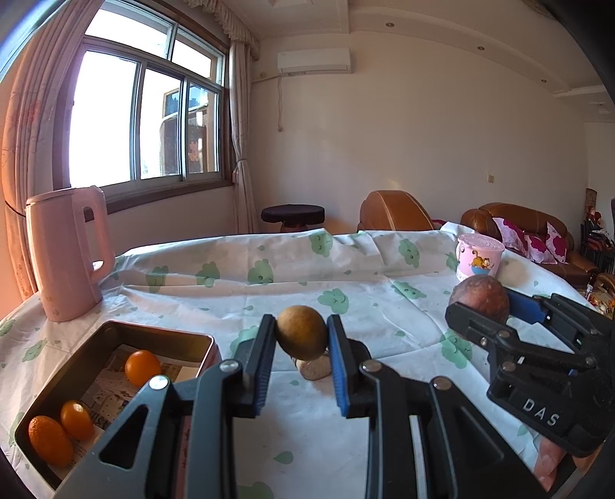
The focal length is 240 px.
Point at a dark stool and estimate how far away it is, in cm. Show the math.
Location: (293, 215)
Edge pixels: (261, 218), (324, 218)
Span in pixels = 324 - 261 = 63 px
True span ≈ 57.9 cm
Depth = focal length * true span / span in pixels = 240 * 57.9 / 63 = 220.6 cm
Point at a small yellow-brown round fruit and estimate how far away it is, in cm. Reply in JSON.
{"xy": [302, 331], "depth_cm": 10.4}
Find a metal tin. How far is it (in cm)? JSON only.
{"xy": [115, 337], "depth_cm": 20.0}
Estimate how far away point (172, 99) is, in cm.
129.3
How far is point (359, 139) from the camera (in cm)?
217.0
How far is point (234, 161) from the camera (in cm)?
215.8
